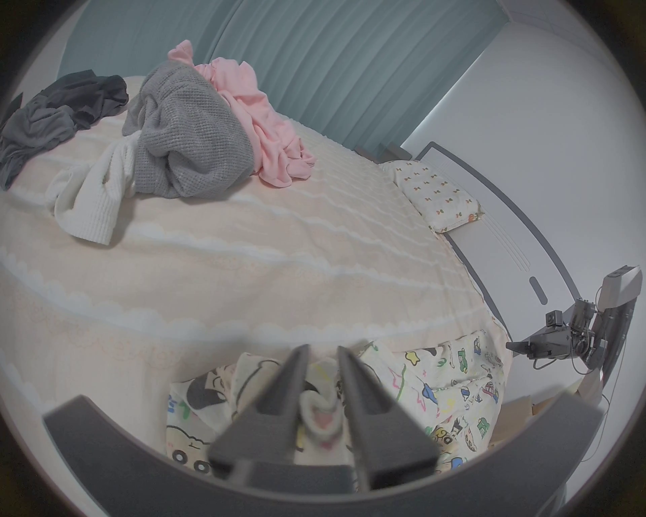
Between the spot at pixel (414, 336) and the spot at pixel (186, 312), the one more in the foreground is the spot at pixel (186, 312).
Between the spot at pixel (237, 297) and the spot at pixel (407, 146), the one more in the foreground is the spot at pixel (237, 297).
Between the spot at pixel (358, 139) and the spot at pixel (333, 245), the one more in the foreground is the spot at pixel (333, 245).
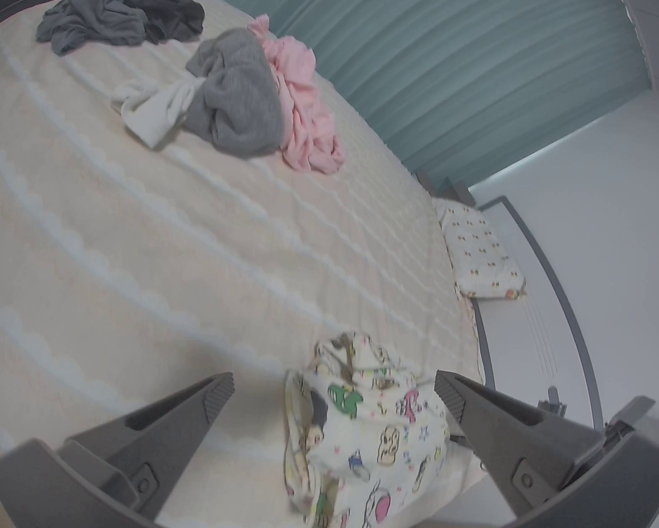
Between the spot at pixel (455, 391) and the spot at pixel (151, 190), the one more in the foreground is the spot at pixel (455, 391).
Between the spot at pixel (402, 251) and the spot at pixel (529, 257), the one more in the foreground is the spot at pixel (402, 251).
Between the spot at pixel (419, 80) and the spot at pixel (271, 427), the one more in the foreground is the spot at pixel (271, 427).
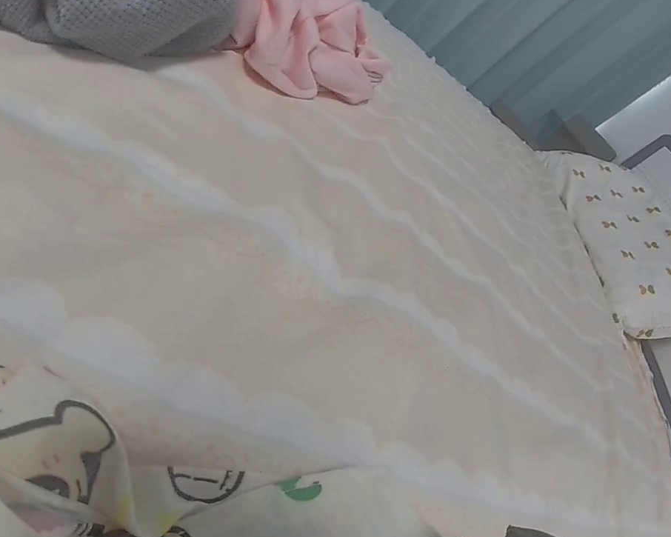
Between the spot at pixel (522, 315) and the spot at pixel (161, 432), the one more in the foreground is the spot at pixel (161, 432).
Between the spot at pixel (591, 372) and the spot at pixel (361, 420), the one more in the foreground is the spot at pixel (361, 420).
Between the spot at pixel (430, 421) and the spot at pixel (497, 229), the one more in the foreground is the spot at pixel (430, 421).
